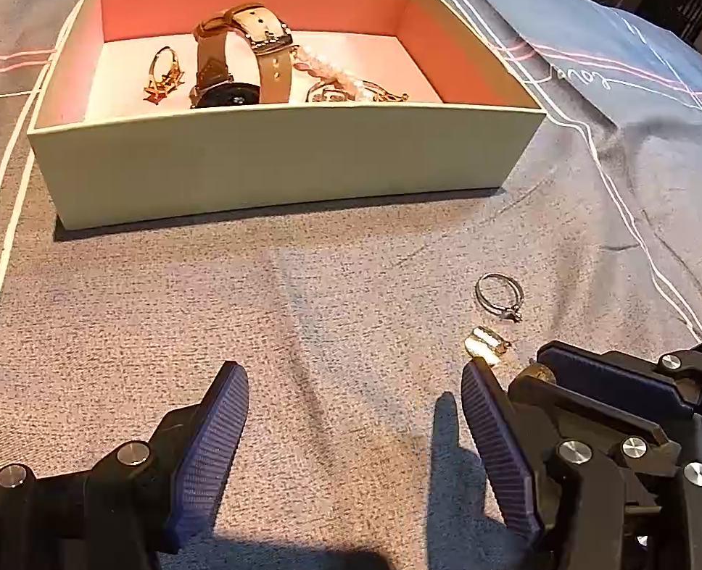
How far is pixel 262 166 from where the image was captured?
5.78 inches

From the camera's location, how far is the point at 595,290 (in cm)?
16.9

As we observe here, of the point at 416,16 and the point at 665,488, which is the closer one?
the point at 665,488

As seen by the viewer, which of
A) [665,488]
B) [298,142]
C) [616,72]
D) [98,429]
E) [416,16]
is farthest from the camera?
[616,72]

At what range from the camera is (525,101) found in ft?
0.570

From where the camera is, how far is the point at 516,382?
0.136m

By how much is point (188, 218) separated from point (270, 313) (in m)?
0.050

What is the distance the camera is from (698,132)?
11.49 inches

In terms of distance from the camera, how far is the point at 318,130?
0.141 m

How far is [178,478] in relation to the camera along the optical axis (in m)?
0.069

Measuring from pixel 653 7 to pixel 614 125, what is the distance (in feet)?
7.870

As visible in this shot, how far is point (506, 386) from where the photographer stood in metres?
0.143

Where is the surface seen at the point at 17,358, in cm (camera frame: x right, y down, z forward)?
(-10.3, 2.5, 10.8)

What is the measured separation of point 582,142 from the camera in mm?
226

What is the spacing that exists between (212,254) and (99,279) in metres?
0.041

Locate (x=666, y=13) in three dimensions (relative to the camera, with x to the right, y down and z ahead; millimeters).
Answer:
(1781, -1483, 1673)

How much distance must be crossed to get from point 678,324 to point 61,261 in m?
0.265

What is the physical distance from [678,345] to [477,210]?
0.117 meters

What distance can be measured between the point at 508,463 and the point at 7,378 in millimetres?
136

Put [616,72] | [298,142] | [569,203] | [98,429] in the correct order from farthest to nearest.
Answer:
[616,72] > [569,203] > [298,142] > [98,429]

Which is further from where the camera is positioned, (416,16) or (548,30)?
(548,30)

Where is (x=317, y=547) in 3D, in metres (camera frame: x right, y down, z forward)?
(-0.009, 0.070, 0.104)

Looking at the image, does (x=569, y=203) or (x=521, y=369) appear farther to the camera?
(x=569, y=203)
